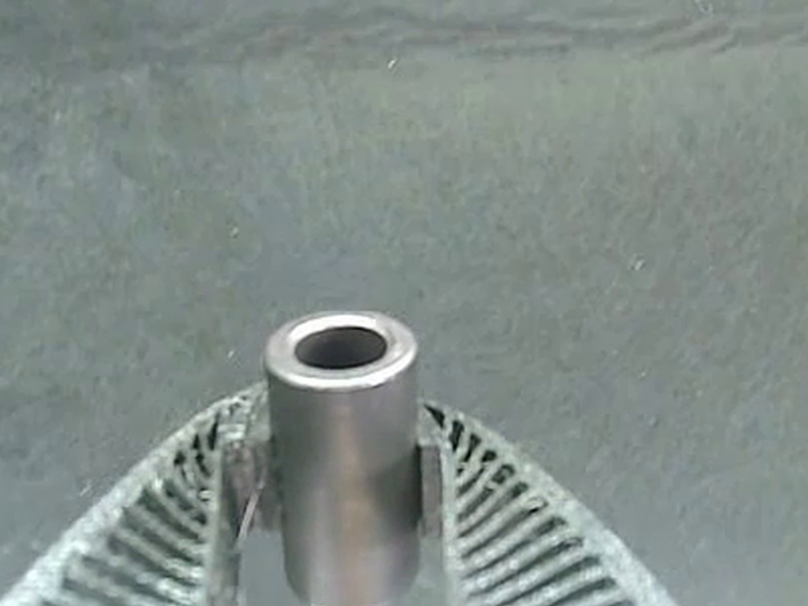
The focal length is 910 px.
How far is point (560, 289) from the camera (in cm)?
27.3
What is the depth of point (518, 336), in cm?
26.3
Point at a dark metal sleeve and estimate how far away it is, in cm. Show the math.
Position in the image: (342, 471)
Edges: (267, 463), (421, 463)
Span in the image = 421 - 267 = 154 px
Actual span ≈ 2.0 cm
Depth = focal length · actual span / span in the image = 910 · 2.0 / 154 = 11.8 cm
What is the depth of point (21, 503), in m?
0.201
